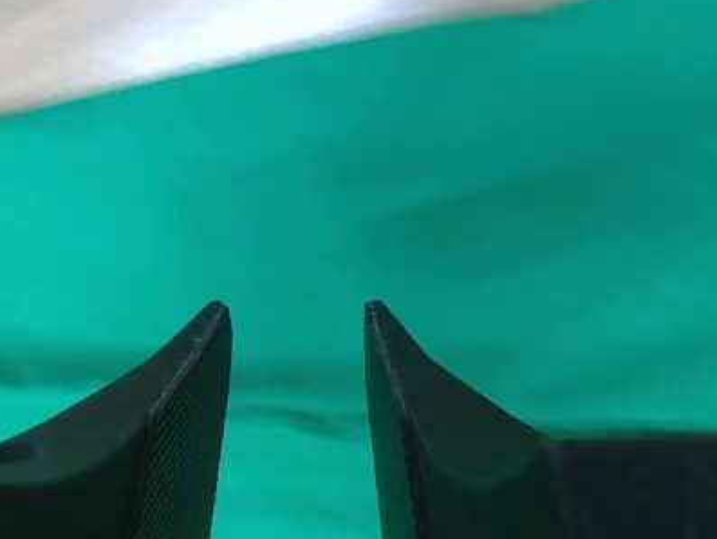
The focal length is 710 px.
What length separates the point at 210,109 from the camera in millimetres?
194

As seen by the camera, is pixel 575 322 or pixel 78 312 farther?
pixel 78 312

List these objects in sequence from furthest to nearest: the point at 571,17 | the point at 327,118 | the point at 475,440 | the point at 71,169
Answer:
the point at 71,169 → the point at 327,118 → the point at 571,17 → the point at 475,440

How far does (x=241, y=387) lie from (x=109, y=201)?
0.071 meters

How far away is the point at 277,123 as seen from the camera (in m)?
0.190

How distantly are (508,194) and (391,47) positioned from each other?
0.047 m

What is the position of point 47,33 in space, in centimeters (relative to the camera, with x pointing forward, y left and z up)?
(20.0, 9.2, 6.9)

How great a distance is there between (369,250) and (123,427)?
119 millimetres

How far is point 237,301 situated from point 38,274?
2.86 inches

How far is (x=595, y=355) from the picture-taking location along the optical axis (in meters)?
0.189

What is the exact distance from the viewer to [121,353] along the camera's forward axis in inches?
9.23

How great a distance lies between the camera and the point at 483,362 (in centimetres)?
19.9

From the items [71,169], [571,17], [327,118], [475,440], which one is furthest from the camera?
[71,169]

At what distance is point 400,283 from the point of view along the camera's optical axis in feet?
0.647

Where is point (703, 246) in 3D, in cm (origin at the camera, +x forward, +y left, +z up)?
(17.1, -8.2, 0.6)

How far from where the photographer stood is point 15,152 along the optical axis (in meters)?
0.218

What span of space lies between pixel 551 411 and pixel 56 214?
0.161 meters

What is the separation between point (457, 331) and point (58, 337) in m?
0.136

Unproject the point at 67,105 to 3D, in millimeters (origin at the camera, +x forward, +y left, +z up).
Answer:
(207, 88, 49)

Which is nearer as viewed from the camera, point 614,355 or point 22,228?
point 614,355

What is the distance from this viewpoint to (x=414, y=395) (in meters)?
0.097

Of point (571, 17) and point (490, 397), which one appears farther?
point (490, 397)

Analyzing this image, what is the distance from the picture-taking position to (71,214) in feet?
0.723
